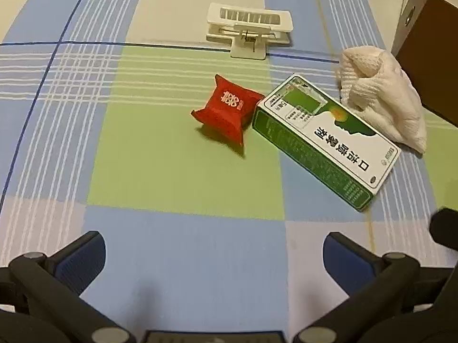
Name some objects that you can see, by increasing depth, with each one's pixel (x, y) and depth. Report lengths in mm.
green and white box: [322, 135]; 258 mm
white cloth: [374, 86]; 269 mm
red candy packet: [231, 106]; 276 mm
white plastic clip: [248, 32]; 325 mm

